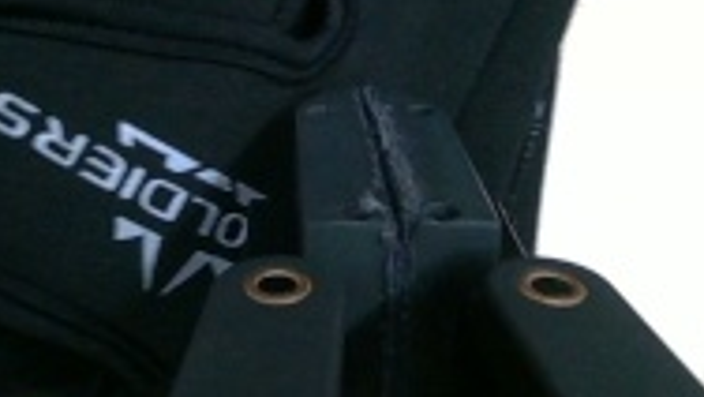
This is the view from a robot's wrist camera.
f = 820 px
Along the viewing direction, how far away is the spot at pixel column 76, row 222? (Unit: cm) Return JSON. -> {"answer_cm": 9.5}
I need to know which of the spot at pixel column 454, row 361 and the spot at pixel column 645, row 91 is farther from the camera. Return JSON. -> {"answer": "spot at pixel column 645, row 91"}
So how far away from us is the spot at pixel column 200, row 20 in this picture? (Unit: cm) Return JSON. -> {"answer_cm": 10.7}
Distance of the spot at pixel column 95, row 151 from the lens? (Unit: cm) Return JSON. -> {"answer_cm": 9.7}
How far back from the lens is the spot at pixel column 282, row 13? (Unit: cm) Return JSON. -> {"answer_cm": 11.2}
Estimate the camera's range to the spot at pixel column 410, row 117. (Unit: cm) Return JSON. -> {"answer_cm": 9.8}
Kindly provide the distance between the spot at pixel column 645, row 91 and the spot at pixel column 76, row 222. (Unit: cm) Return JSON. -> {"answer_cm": 9.9}
